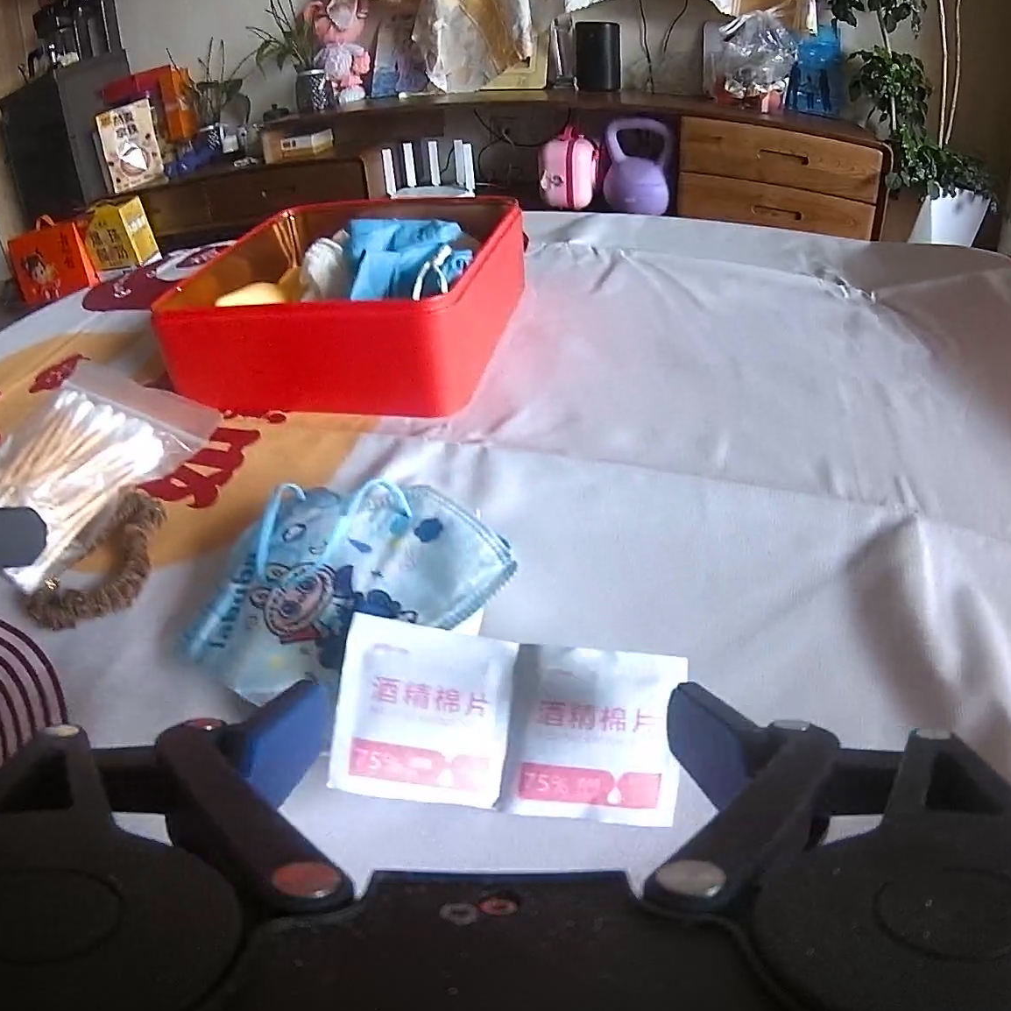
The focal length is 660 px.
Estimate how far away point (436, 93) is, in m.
1.51
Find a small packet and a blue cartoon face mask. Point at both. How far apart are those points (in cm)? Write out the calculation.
Small packet: at (425, 699), depth ≈ 15.9 cm
Blue cartoon face mask: at (322, 556), depth ≈ 20.4 cm
Difference across the image ≈ 5.1 cm
Depth difference = 20.4 − 15.9 = 4.5 cm
Straight-line distance = √(difference across the image² + depth difference²) = √(5.1² + 4.5²) = 6.8 cm
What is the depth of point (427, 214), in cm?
40.1
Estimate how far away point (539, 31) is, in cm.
132.3
